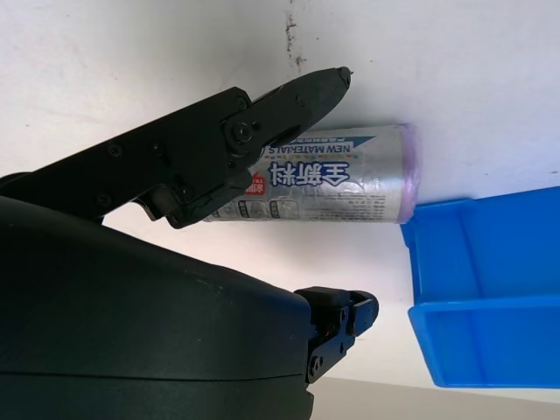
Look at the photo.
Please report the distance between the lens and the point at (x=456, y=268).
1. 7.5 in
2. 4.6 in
1.
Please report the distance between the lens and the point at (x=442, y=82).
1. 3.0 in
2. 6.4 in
2.
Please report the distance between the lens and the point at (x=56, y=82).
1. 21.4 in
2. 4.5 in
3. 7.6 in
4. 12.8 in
3.
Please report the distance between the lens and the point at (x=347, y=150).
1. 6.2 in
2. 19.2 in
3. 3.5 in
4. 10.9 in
1.
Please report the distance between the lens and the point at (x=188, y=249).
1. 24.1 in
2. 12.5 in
2.
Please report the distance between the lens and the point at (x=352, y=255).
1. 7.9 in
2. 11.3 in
2.
